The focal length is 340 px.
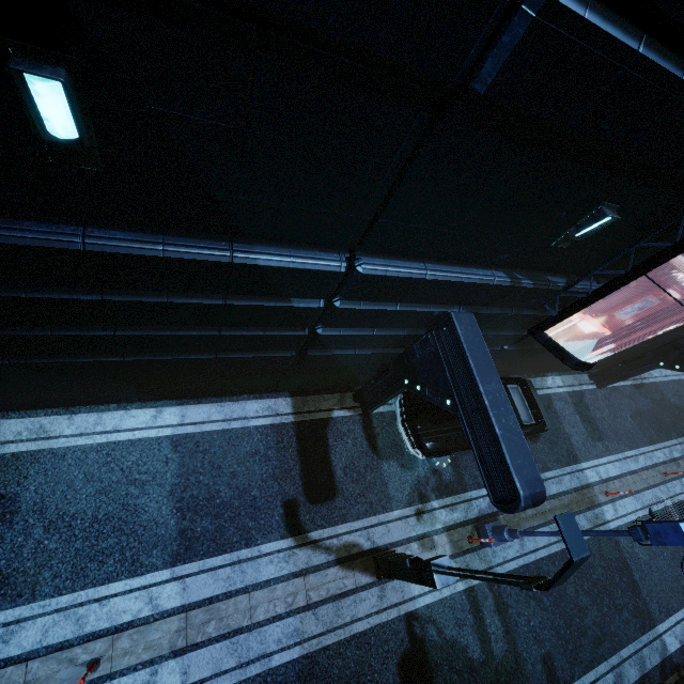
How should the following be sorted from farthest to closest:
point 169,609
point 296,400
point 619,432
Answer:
point 619,432 → point 296,400 → point 169,609

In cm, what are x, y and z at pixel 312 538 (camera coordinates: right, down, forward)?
(-73, 485, 846)

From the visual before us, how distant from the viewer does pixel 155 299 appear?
4.63 meters

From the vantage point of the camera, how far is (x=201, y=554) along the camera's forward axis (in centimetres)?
750

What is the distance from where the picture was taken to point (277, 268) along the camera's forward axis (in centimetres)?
453

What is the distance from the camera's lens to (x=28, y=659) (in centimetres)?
595

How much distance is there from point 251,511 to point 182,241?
675 centimetres

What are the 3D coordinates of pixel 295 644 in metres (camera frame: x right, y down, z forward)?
(-1.00, 6.54, 7.39)

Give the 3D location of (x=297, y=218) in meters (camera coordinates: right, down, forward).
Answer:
(-0.53, -1.48, 4.10)

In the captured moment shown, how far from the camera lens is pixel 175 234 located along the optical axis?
402cm

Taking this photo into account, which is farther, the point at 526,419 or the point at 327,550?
the point at 526,419

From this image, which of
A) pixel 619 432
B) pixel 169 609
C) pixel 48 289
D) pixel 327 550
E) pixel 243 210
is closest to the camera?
pixel 243 210

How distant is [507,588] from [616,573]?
472cm

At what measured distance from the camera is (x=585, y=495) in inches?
486

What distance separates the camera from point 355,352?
7.75 metres

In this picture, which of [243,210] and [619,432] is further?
[619,432]

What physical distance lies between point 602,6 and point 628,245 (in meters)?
4.94

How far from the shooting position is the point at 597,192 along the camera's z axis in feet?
15.7

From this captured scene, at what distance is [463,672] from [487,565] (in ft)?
8.28

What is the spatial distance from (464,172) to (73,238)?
4.33 m

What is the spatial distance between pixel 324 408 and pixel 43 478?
6506 mm

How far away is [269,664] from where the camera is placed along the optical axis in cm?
709
